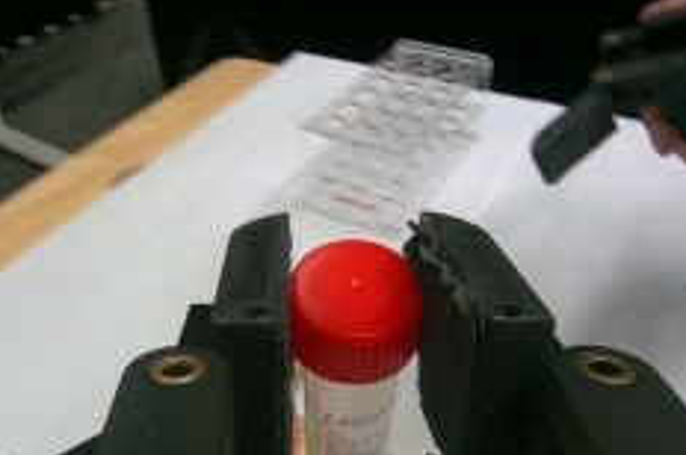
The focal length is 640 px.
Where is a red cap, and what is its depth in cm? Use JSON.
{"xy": [356, 314], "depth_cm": 9.1}
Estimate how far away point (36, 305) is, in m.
0.423
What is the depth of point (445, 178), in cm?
50.7
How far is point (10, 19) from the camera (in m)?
2.234
